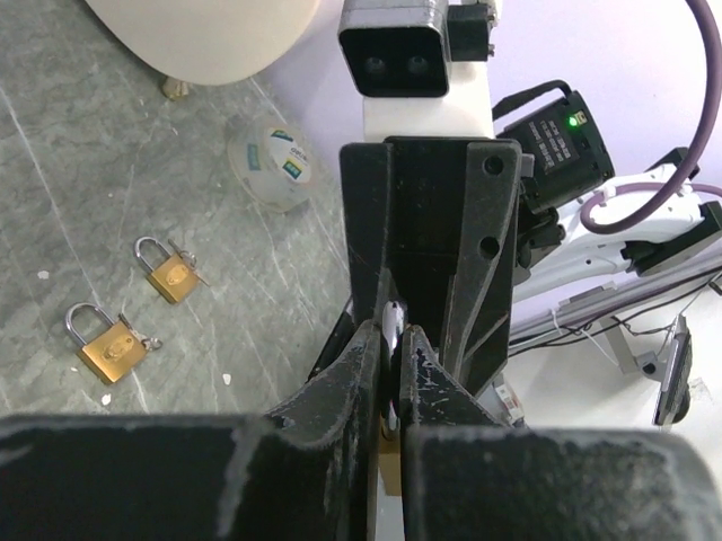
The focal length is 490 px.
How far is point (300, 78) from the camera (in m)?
0.770
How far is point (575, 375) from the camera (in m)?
1.209
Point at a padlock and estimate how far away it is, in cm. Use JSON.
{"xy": [113, 352], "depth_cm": 33.5}
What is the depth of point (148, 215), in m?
0.427
